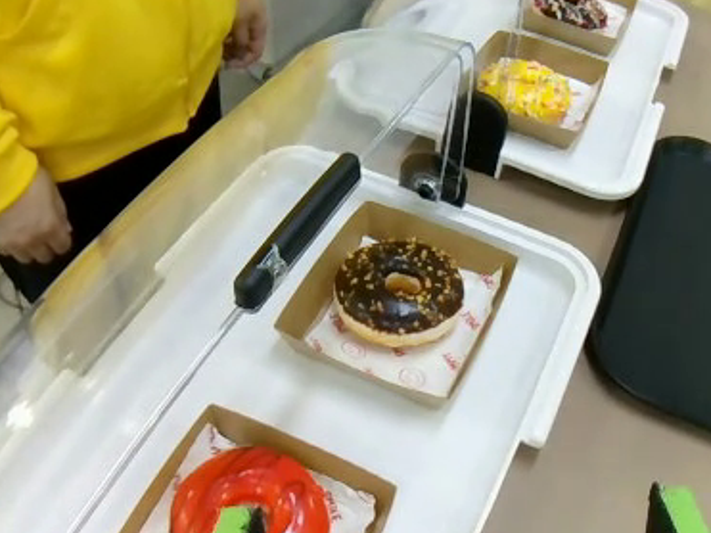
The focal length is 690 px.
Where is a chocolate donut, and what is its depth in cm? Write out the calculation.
Position in the image: (397, 284)
Edge pixels: (336, 293), (462, 293)
Size in the image = 462 - 336 = 126 px
True size ≈ 9.1 cm
Depth = focal length * true size / size in the image = 690 * 9.1 / 126 = 49.8 cm
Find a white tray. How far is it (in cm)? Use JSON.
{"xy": [445, 457], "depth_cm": 44.6}
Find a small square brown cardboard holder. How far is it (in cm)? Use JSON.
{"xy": [248, 432], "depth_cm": 41.6}
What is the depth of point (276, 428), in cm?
41.2
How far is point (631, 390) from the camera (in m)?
0.483
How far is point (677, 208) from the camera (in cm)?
62.1
